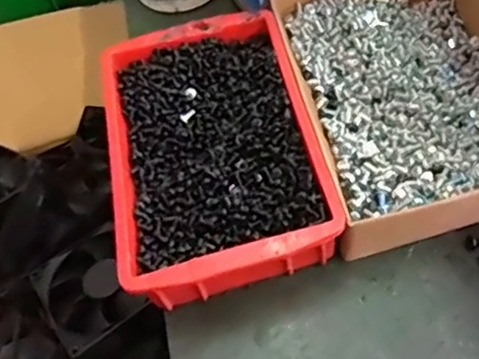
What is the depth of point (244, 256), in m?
0.383
